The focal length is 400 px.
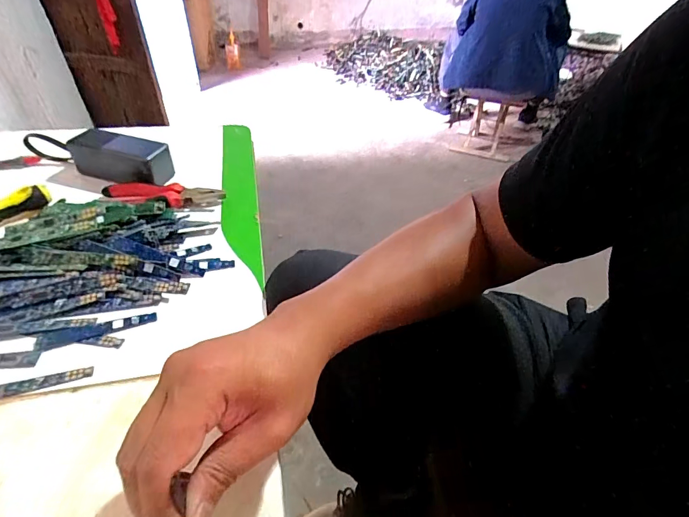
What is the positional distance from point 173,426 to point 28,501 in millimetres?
166

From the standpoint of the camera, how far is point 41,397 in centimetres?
31.4

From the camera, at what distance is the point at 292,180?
1652 mm

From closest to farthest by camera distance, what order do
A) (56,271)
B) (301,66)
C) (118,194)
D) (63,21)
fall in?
1. (56,271)
2. (118,194)
3. (63,21)
4. (301,66)

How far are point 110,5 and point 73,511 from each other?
1.628 metres

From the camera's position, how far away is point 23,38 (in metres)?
1.218

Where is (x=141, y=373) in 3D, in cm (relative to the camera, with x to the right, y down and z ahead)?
(-17.7, 10.0, 34.5)

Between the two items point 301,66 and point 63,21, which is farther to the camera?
point 301,66

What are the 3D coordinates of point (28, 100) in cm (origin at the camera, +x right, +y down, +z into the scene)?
(-99.7, -49.9, 124.9)

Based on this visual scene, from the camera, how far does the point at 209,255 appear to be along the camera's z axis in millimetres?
457

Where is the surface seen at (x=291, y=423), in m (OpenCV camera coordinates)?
(-0.031, 0.094, 0.226)

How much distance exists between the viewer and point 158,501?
18.2cm

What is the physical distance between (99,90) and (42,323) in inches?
59.73

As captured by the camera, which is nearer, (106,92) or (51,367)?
(51,367)

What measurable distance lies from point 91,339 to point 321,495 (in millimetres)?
746

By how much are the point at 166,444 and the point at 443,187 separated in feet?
5.721

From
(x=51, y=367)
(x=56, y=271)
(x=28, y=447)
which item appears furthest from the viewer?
(x=56, y=271)

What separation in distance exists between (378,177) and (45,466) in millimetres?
1685

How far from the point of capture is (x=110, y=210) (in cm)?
43.3

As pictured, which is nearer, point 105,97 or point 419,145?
point 105,97

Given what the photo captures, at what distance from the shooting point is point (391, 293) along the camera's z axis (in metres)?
0.326

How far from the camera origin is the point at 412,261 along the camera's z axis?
354mm

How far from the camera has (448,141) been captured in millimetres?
2080
